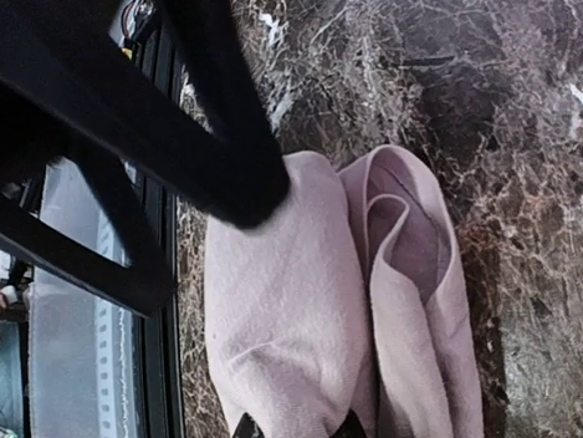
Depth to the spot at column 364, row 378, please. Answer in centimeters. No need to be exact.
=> 9 cm
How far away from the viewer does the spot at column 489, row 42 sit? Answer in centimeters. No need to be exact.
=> 9 cm
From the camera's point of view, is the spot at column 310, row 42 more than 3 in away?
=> yes
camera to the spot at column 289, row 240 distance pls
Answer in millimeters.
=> 89 mm
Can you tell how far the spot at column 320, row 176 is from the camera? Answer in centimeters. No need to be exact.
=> 9 cm
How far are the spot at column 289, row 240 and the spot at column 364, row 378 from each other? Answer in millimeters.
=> 34 mm
